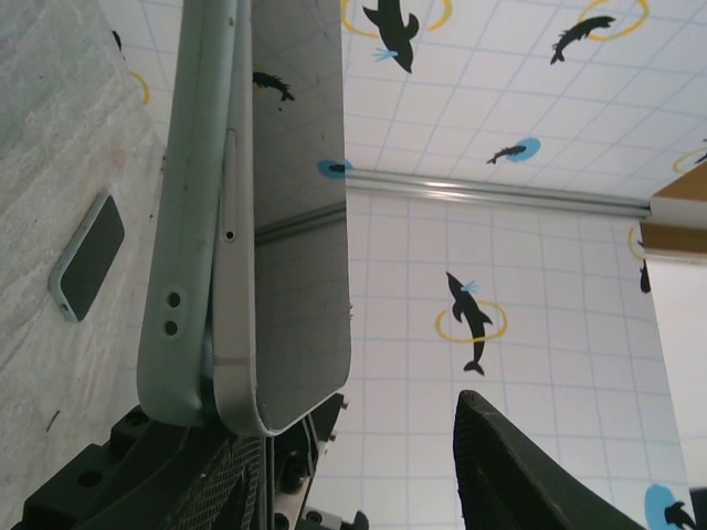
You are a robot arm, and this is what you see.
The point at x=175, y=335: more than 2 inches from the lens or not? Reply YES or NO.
YES.
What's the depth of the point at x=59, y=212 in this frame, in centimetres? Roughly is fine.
43 centimetres.
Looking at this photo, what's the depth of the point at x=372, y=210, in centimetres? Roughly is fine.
82 centimetres.
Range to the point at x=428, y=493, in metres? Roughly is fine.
0.68 metres.
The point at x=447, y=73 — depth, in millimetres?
589 millimetres.
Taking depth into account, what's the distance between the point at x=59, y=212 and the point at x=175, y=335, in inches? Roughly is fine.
17 inches.
